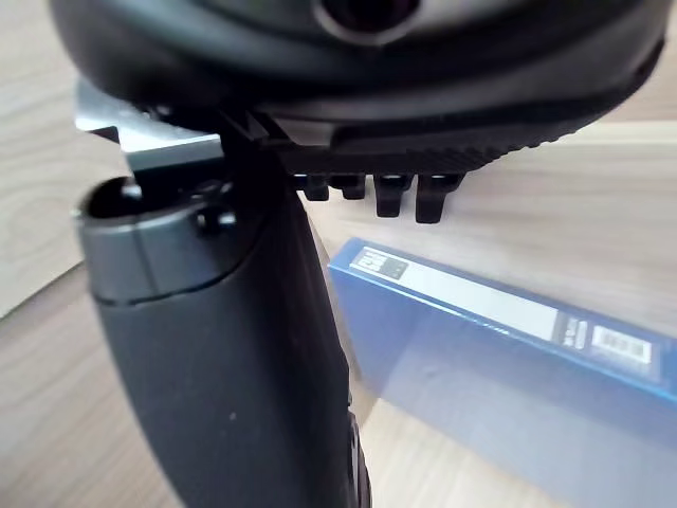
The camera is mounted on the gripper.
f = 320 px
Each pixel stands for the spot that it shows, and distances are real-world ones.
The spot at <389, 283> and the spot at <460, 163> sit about 14.8 centimetres from each other.
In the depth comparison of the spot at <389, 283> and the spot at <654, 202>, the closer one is the spot at <654, 202>.
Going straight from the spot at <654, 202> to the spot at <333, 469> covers 15.7 centimetres.
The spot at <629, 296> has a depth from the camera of 16.0 centimetres.
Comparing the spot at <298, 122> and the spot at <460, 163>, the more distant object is the spot at <460, 163>.
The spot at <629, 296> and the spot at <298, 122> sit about 18.9 centimetres from each other.
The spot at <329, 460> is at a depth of 6.8 centimetres.
